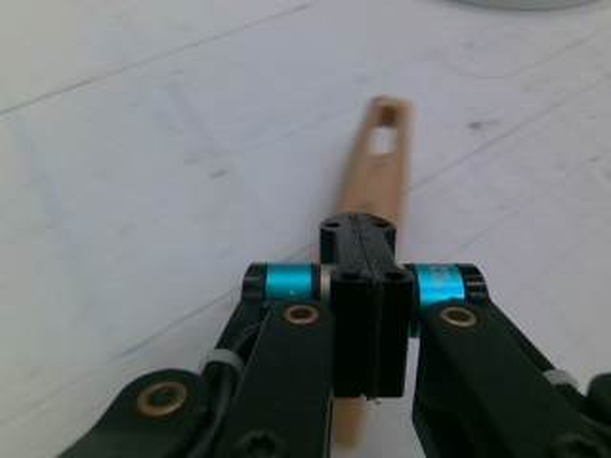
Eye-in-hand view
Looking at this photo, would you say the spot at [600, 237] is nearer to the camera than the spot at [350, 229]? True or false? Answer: False
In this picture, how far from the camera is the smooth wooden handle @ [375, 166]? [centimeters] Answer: 15.7 cm
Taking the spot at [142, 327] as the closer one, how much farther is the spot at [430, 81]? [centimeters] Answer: 6.4 cm
